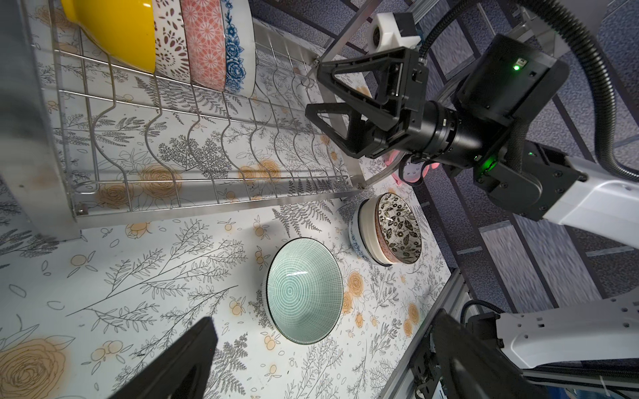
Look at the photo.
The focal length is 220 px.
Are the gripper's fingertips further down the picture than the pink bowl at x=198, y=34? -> Yes.
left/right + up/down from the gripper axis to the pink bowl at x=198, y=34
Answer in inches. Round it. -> 5 in left, then 5 in up.
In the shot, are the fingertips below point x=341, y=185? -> Yes.
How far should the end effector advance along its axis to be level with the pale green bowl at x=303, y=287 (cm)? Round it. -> 17 cm.
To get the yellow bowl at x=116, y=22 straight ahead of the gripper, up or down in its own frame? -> Up.
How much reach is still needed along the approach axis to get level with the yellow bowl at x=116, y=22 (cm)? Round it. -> 18 cm.
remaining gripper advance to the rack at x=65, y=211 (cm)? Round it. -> 7 cm.
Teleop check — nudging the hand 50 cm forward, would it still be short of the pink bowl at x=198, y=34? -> No.
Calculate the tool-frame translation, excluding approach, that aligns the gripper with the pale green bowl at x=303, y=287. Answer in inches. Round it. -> 1 in left, then 6 in down.
